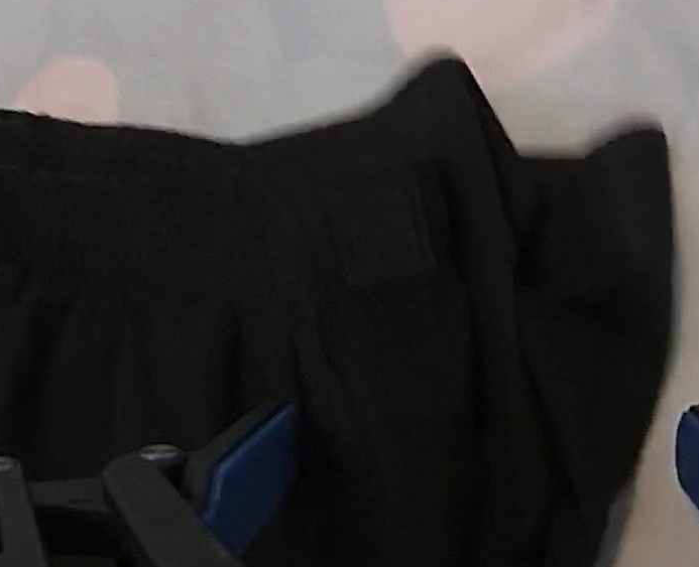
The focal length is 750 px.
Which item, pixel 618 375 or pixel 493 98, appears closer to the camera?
pixel 618 375

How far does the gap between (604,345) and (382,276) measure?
0.046 meters

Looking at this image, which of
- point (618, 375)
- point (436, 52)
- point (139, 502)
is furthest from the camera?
point (436, 52)

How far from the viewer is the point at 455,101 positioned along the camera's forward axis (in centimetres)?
16.0

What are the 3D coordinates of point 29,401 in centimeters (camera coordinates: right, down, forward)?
(-8.5, 3.1, 18.5)

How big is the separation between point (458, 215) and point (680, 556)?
83 mm

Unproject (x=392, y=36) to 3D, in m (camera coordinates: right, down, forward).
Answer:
(0.011, -0.068, 0.201)

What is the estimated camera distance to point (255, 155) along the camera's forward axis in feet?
0.585

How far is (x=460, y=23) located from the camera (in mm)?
193

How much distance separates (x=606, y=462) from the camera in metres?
0.132

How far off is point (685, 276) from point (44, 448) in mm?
163

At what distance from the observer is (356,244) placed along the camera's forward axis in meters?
0.157

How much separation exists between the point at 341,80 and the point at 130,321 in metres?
0.086

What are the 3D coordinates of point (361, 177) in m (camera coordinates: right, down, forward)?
(0.002, -0.023, 0.165)

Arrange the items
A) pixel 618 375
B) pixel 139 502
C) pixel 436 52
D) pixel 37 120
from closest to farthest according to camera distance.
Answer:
pixel 139 502 → pixel 618 375 → pixel 436 52 → pixel 37 120

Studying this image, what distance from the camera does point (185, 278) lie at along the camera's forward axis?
0.177 m

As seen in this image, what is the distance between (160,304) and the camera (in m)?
0.178

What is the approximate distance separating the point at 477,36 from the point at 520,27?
0.012 m

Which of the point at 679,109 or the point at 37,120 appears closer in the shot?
the point at 679,109

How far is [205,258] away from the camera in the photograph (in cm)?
17.5

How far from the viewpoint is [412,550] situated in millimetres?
141

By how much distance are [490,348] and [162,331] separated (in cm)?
7.9

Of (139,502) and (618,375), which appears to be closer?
(139,502)
